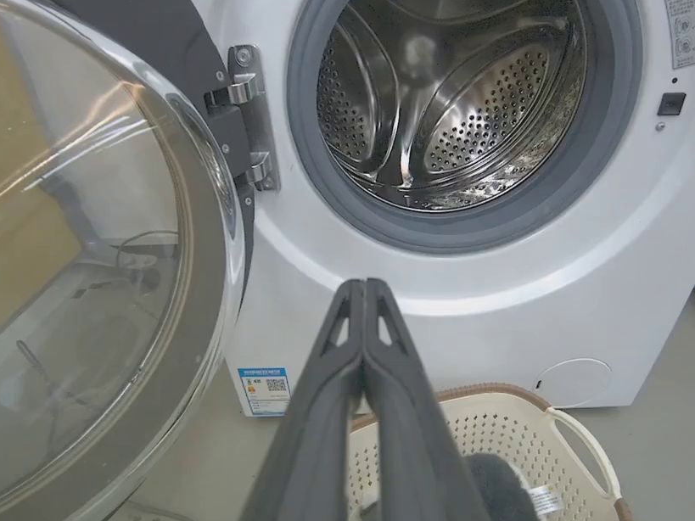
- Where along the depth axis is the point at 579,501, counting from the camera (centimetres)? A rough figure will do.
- About 42 cm.
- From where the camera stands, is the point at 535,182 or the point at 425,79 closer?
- The point at 535,182.
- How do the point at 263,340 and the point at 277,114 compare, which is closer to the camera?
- The point at 277,114.
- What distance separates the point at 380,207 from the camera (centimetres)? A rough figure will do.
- About 48 cm.
